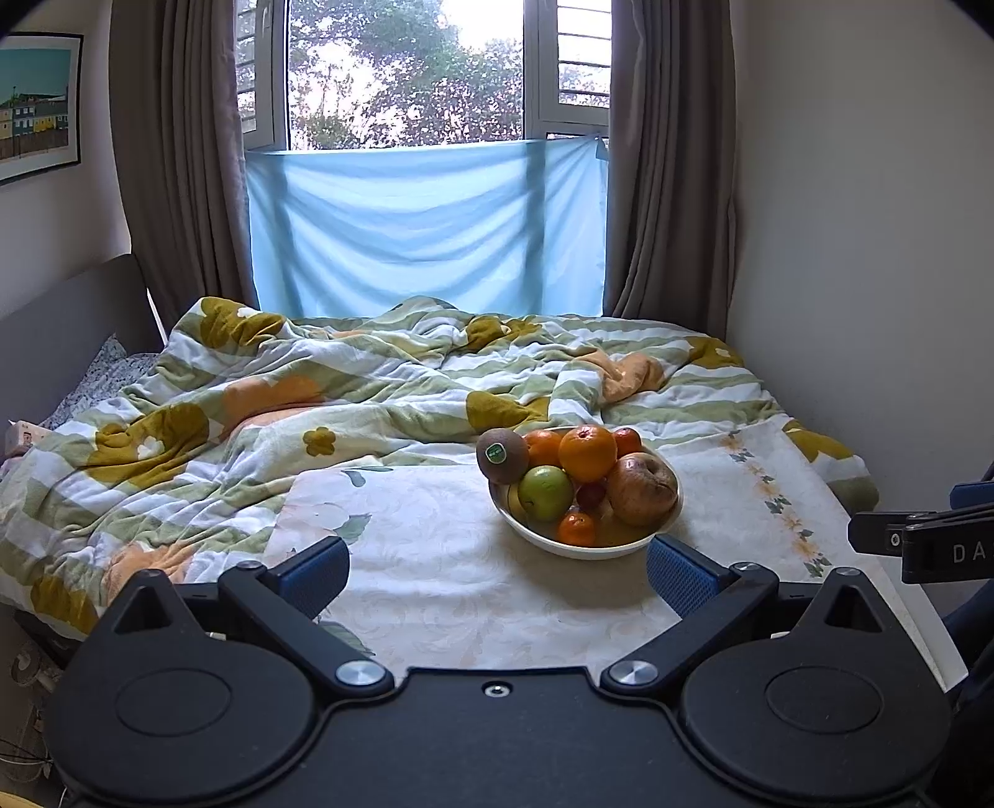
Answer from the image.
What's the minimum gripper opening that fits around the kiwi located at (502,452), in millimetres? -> 49 mm
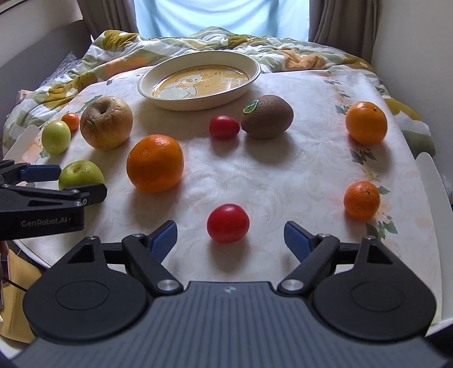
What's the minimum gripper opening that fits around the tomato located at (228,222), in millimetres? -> 32 mm
